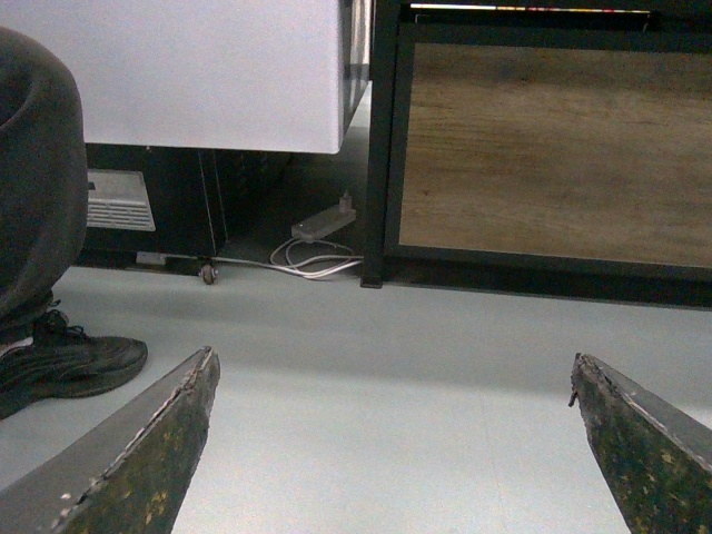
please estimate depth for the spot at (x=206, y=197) Close to 97.1 centimetres.
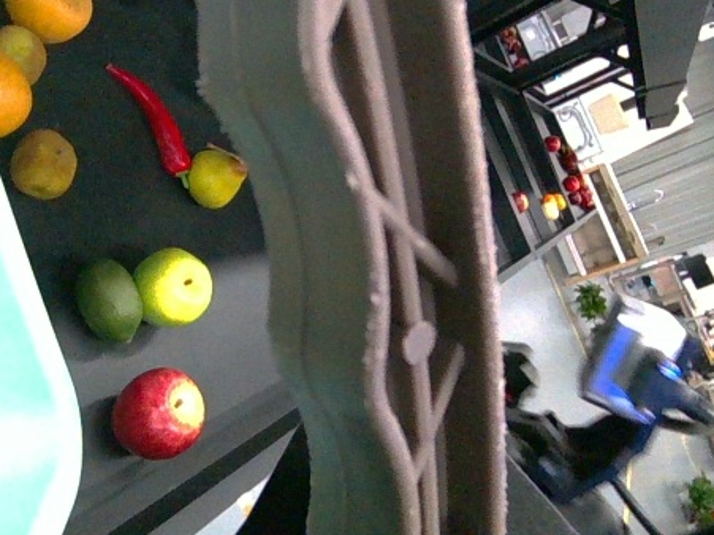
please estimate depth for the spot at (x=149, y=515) Close to 54.2 centimetres.
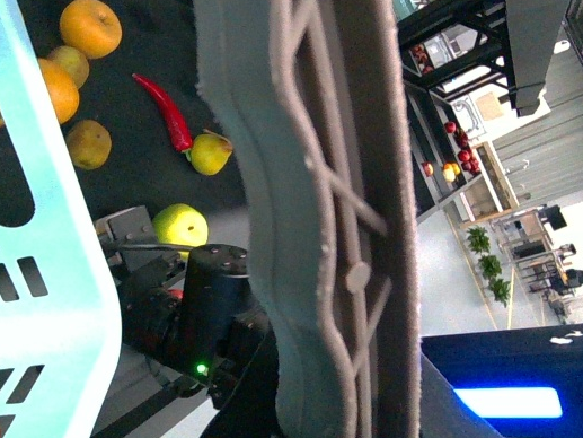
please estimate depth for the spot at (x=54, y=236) Close to 22.0 centimetres.
